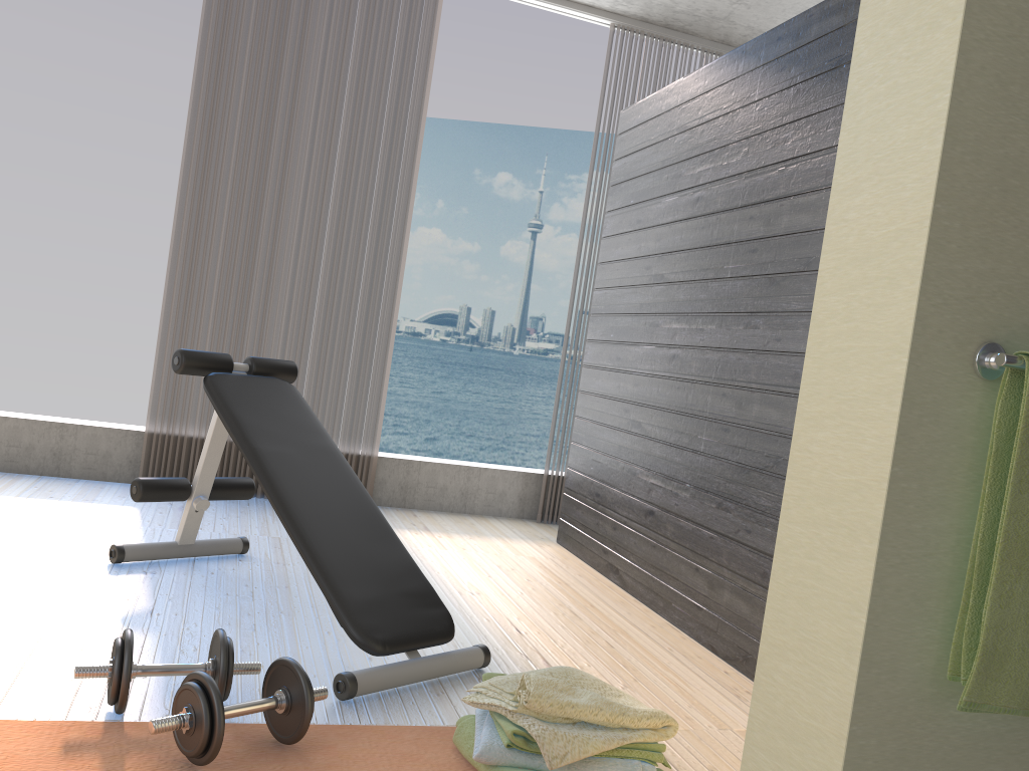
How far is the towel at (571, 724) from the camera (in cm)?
194.8
